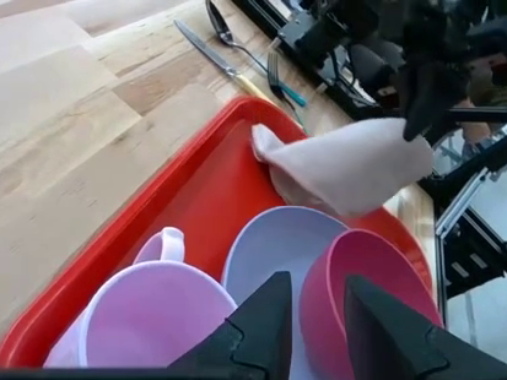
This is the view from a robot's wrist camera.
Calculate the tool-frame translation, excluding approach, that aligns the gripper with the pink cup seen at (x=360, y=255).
Move 0.058 m to the right and 0.102 m down.
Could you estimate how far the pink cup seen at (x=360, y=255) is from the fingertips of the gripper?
0.275 m, roughly.
